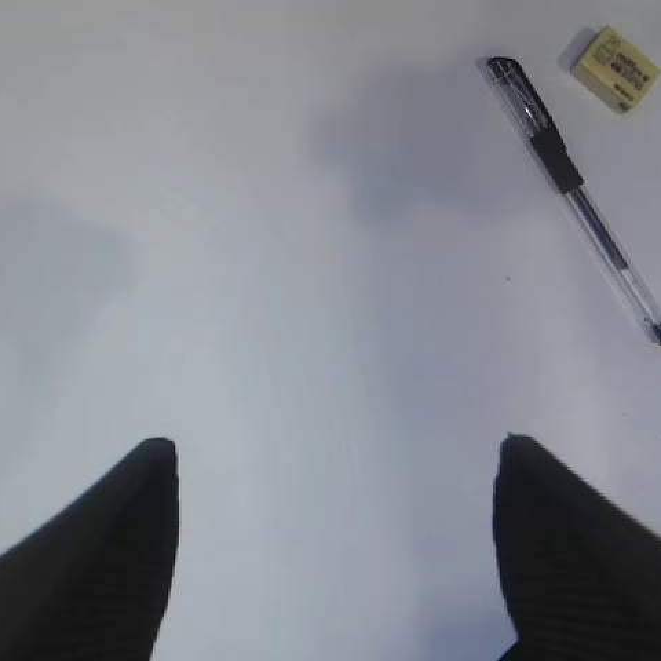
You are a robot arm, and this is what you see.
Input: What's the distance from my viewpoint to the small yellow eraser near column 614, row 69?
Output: 300mm
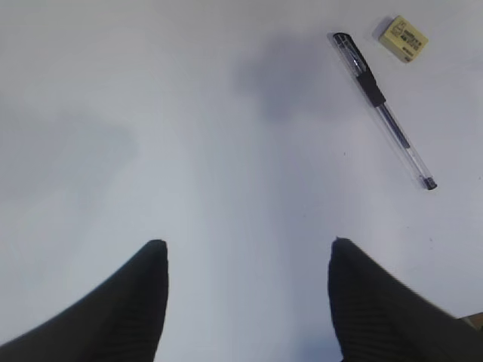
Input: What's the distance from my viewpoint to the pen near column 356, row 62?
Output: 302mm
